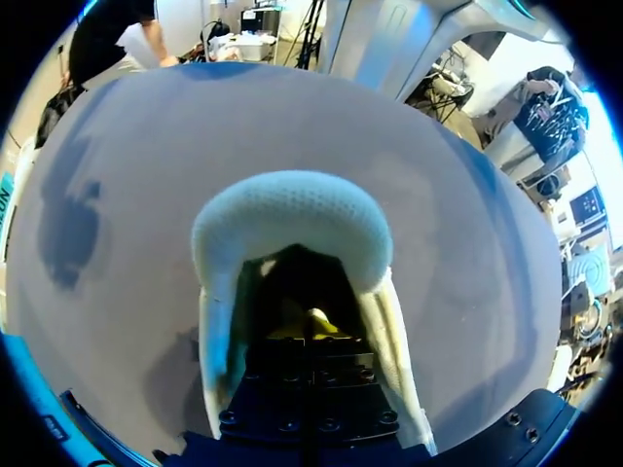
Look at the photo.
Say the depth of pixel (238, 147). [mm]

174 mm

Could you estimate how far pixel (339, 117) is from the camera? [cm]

20.7 cm

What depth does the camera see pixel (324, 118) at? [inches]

8.0 in

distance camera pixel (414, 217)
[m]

0.181 m

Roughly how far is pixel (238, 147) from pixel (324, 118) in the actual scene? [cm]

10.1 cm

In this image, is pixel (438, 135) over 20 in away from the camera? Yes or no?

no

